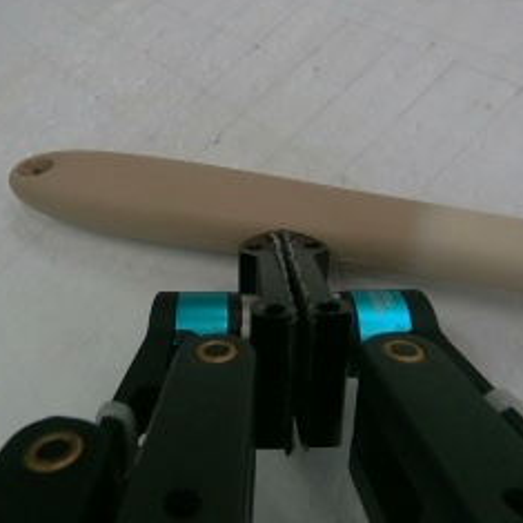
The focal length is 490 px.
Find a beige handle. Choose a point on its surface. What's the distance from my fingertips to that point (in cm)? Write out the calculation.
Where the fingertips would meet: at (268, 282), depth ≈ 11.2 cm
Beige handle: at (165, 201), depth ≈ 11.1 cm
Ahead = object depth − fingertip depth = 11.1 − 11.2 = -0.1 cm
Right of the fingertips ≈ -2.3 cm
Down from the fingertips ≈ -1.9 cm
Straight-line distance = √(ahead² + right² + down²) = √((-0.1)² + (-2.3)² + (-1.9)²) = 3.0 cm
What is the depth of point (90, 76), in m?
0.182
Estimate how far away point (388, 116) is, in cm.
13.2
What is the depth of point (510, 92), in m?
0.124
